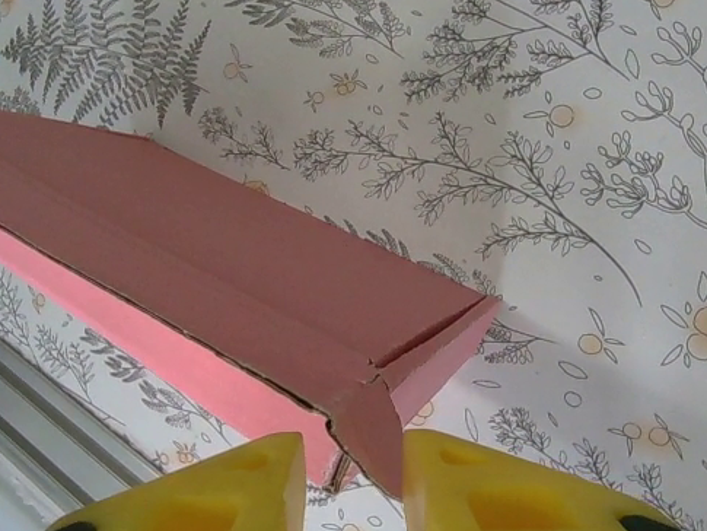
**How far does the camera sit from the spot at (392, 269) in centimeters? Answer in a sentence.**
The camera depth at the spot at (392, 269) is 21.4 cm.

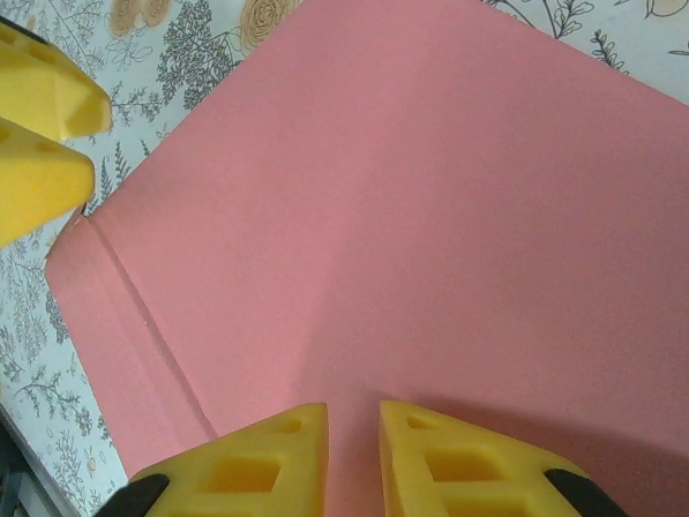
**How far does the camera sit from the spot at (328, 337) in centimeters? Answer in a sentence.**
The camera depth at the spot at (328, 337) is 10.8 cm.

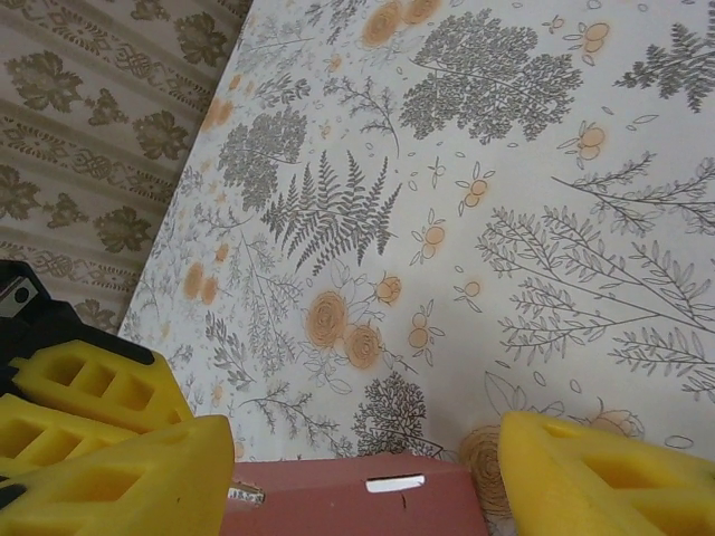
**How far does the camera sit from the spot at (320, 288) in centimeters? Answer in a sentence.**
The camera depth at the spot at (320, 288) is 31.9 cm.

